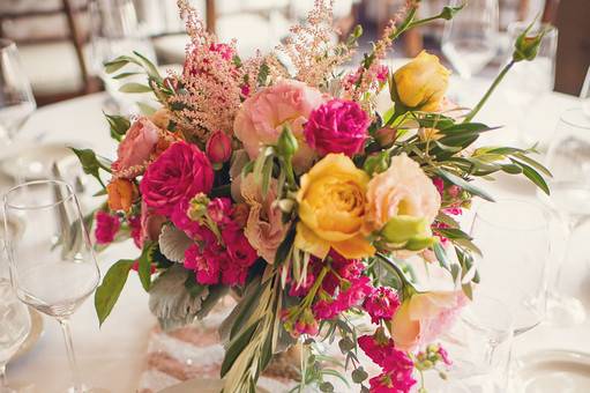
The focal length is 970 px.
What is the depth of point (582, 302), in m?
1.09
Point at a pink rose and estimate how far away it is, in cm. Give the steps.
Location: (275, 116)
Edges: (240, 140), (320, 93)
Apparent size = sqrt((320 - 240)^2 + (140 - 93)^2) = 93 px
Physical size: about 7.8 cm
Depth = focal length * physical size / apparent size = 970 * 7.8 / 93 = 81.4 cm
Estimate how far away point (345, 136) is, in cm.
76.9
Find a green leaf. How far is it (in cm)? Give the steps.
Location: (111, 288)
Edges: (98, 320), (125, 259)
Apparent size = sqrt((125 - 98)^2 + (320 - 259)^2) = 67 px
Physical size: about 6.5 cm
Depth = focal length * physical size / apparent size = 970 * 6.5 / 67 = 94.1 cm
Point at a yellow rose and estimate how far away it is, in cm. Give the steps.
Location: (333, 209)
Edges: (325, 257), (334, 154)
Apparent size = sqrt((334 - 325)^2 + (257 - 154)^2) = 103 px
Physical size: about 8.1 cm
Depth = focal length * physical size / apparent size = 970 * 8.1 / 103 = 76.3 cm
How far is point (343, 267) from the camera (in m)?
0.83
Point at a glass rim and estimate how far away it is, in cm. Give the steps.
Location: (507, 225)
Edges: (475, 213), (549, 216)
Apparent size = sqrt((549 - 475)^2 + (216 - 213)^2) = 74 px
Physical size: about 7.0 cm
Depth = focal length * physical size / apparent size = 970 * 7.0 / 74 = 91.8 cm
